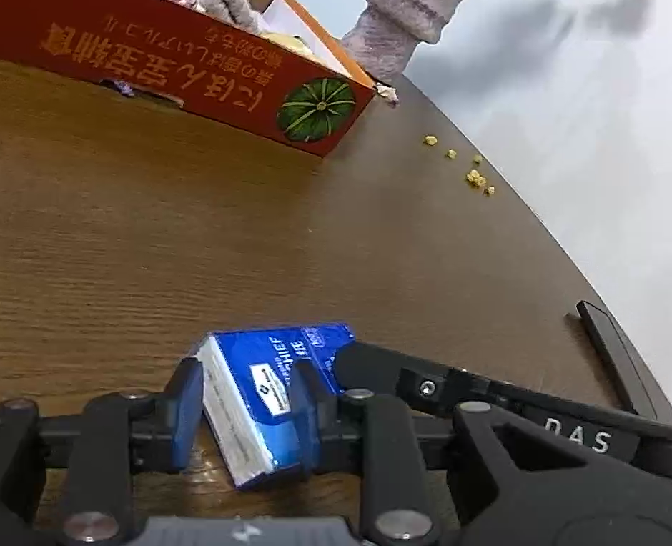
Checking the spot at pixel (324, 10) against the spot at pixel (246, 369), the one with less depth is the spot at pixel (246, 369).
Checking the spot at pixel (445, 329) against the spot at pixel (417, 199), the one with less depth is the spot at pixel (445, 329).
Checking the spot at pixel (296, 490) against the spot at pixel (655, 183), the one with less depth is the spot at pixel (296, 490).
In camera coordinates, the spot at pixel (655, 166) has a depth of 65.1 cm.
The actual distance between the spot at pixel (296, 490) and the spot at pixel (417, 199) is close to 34.6 cm.
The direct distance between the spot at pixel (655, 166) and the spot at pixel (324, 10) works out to 89.3 cm.
